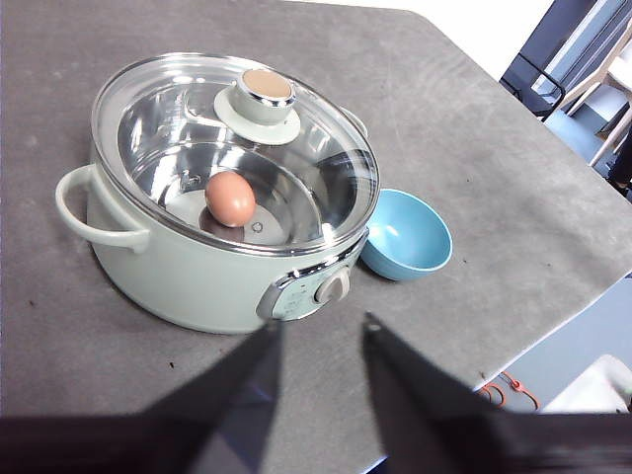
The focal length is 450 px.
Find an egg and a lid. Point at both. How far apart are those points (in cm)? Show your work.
Egg: pixel (229, 195), depth ≈ 39.5 cm
Lid: pixel (181, 118), depth ≈ 42.3 cm
Difference in the image plane ≈ 9.0 cm
Depth difference = 42.3 − 39.5 = 2.8 cm
Straight-line distance = √(difference in the image plane² + depth difference²) = √(9.0² + 2.8²) = 9.4 cm
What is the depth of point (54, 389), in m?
0.33
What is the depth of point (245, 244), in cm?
30.5
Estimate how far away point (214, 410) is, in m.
0.08
